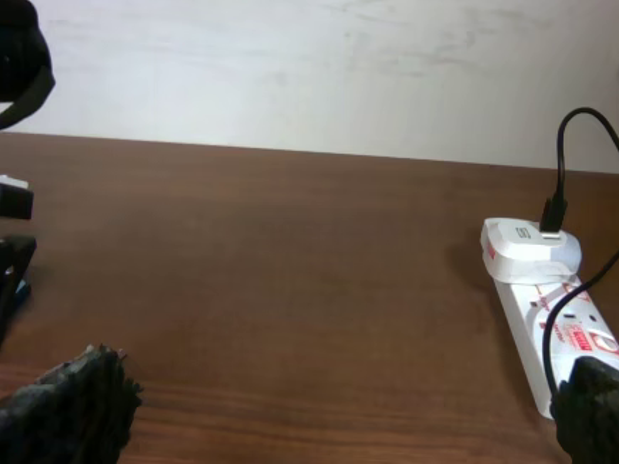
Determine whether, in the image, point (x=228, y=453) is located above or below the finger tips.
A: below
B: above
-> A
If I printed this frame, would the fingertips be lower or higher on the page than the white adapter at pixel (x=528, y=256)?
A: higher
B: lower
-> B
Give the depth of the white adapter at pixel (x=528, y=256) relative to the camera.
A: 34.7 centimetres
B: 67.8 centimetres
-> A
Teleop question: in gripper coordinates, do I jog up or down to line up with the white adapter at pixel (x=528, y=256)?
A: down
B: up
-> A
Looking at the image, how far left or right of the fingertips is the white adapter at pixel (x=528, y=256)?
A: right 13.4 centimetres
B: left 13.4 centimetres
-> A
